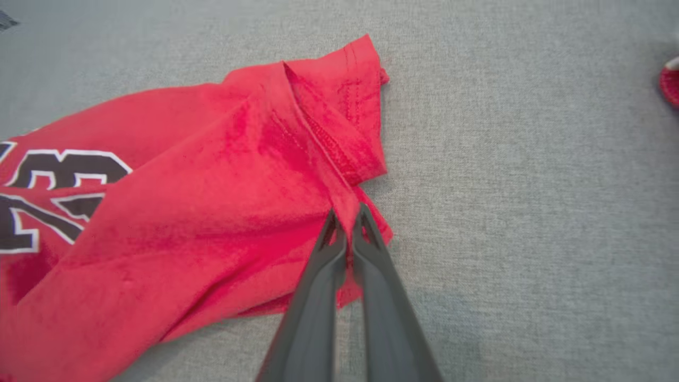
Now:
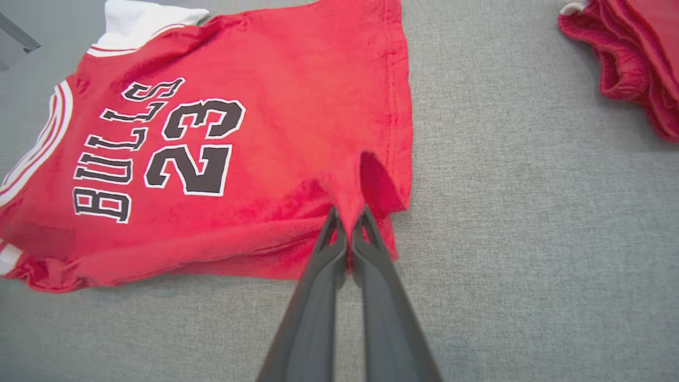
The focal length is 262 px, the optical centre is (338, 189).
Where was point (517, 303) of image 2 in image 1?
out of view
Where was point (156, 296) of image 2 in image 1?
out of view
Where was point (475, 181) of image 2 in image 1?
[529, 341]
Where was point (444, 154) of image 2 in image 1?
[486, 289]
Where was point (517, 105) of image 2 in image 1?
[597, 216]
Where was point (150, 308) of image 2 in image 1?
out of view
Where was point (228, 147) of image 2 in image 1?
moved
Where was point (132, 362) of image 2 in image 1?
out of view
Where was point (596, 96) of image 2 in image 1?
out of view
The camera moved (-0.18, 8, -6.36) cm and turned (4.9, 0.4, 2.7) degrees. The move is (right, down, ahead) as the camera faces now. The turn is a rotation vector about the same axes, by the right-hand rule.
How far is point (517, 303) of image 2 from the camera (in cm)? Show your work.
Match in image 1: out of view, so can't triangulate
Estimated depth: about 14.7 cm
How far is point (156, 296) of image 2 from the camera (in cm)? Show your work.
Match in image 1: out of view, so can't triangulate
Estimated depth: about 18.7 cm
